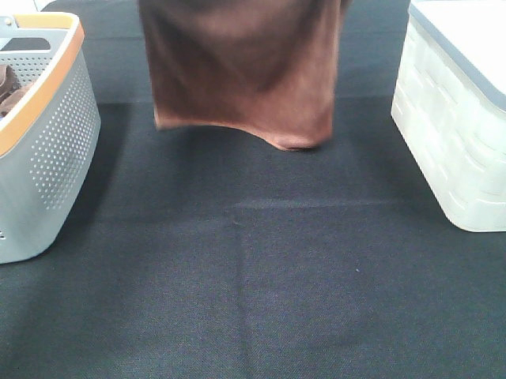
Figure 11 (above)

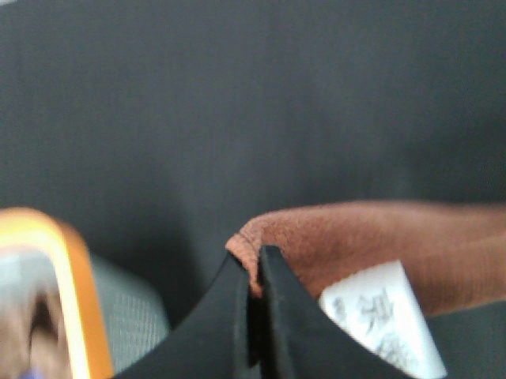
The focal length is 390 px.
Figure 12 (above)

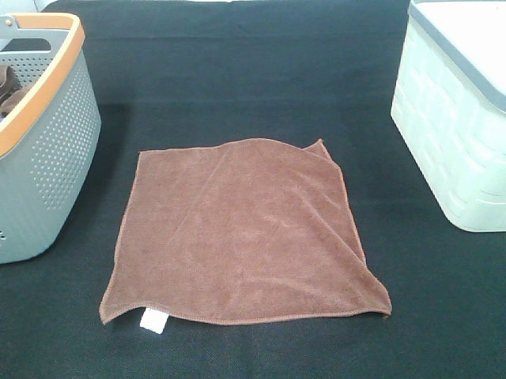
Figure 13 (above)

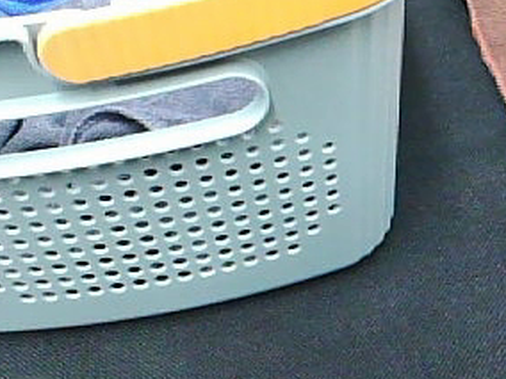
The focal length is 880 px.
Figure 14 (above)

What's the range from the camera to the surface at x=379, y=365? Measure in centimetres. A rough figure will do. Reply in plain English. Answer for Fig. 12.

The depth at the surface at x=379, y=365 is 6 cm.

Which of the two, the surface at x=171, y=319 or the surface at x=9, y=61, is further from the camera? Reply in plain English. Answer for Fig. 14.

Checking the surface at x=171, y=319 against the surface at x=9, y=61, the farther from the camera turns out to be the surface at x=171, y=319.

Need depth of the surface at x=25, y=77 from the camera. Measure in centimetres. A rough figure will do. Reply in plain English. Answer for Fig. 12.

The surface at x=25, y=77 has a depth from the camera of 58 cm.

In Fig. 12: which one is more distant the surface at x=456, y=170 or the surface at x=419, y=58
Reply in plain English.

Comparing how far the surface at x=456, y=170 and the surface at x=419, y=58 are from the camera, the farther is the surface at x=419, y=58.

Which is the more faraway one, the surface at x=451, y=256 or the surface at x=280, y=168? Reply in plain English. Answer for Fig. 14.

Measured from the camera, the farther of the surface at x=451, y=256 and the surface at x=280, y=168 is the surface at x=451, y=256.

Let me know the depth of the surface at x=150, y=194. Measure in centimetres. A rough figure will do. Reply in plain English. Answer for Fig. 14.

The depth at the surface at x=150, y=194 is 36 cm.

